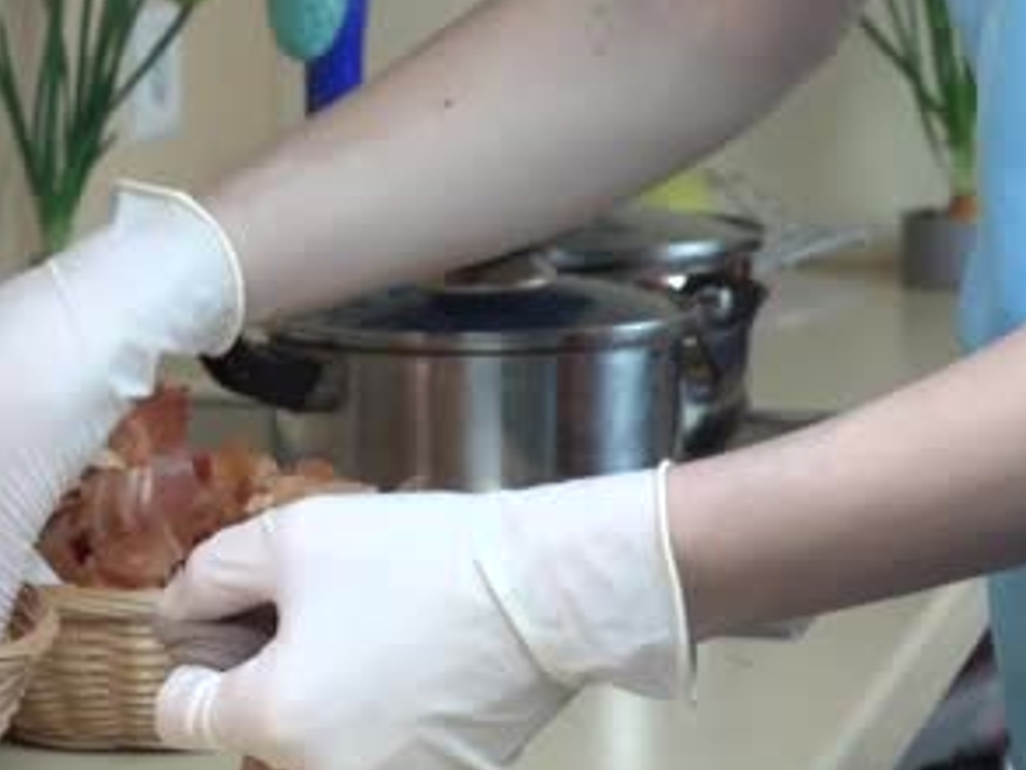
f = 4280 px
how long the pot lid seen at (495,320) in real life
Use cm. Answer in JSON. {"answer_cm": 20}
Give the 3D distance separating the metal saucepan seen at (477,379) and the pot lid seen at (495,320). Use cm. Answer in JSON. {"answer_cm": 3}
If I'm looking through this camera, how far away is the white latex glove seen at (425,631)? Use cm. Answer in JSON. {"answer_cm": 158}
